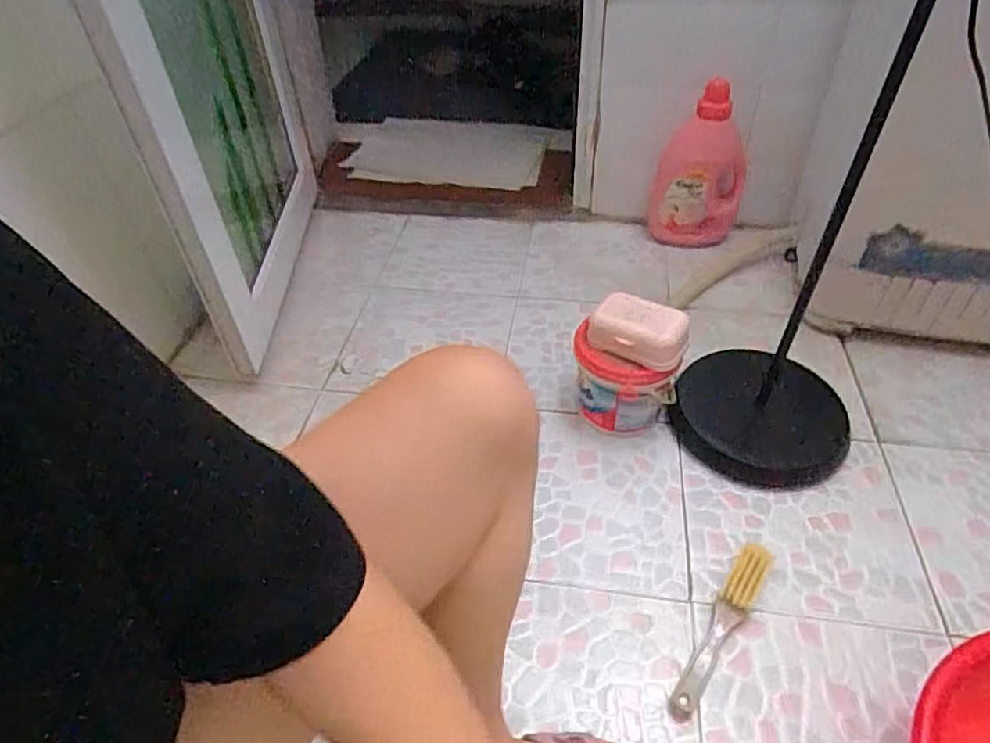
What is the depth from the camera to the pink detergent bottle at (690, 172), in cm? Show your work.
Edge pixels: (719, 76), (681, 246)
True size across the view ≈ 34.0 cm
Size in pixels = √((719 − 681)² + (246 − 76)²) = 174 px
Focal length ≈ 620 px
Distance = focal length × true size ÷ size in pixels = 620 × 34.0 ÷ 174 = 121.1 cm
